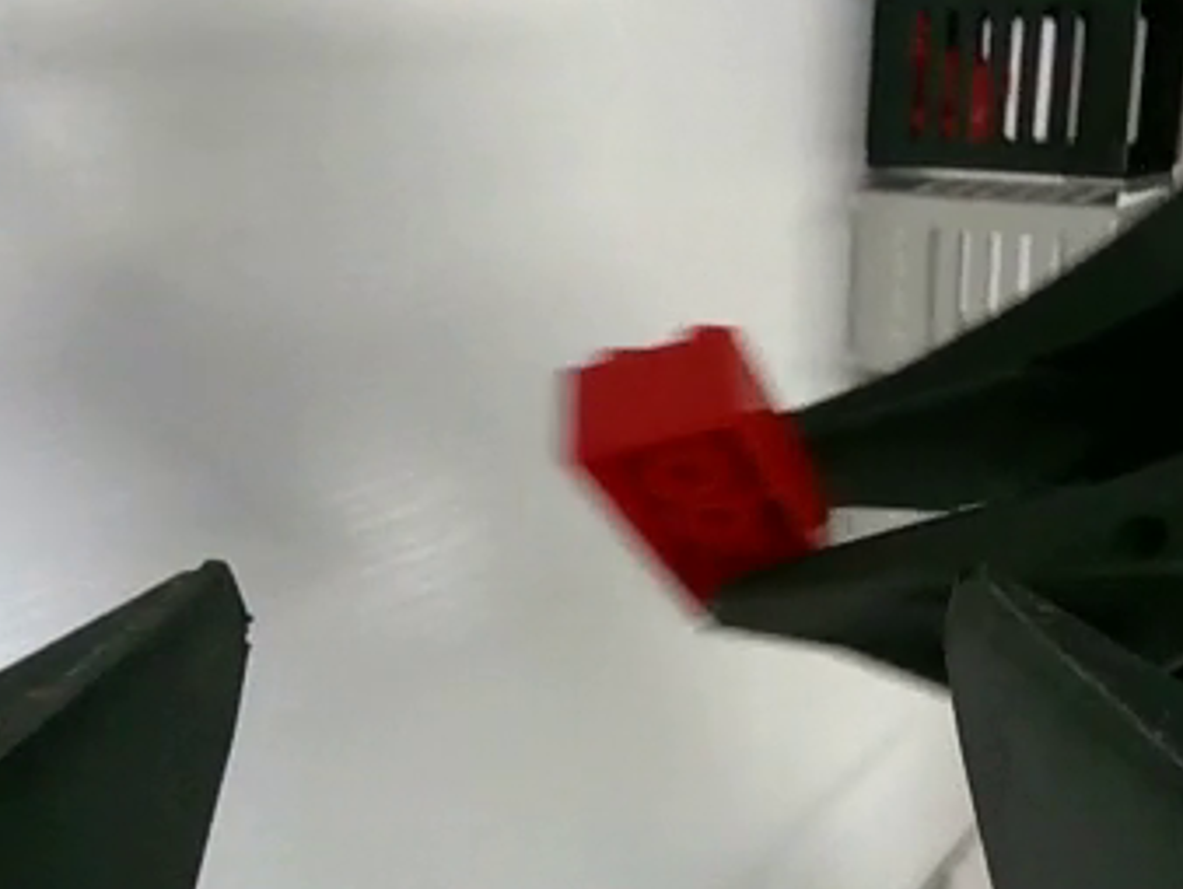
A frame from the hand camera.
the red lego brick width:
3 cm
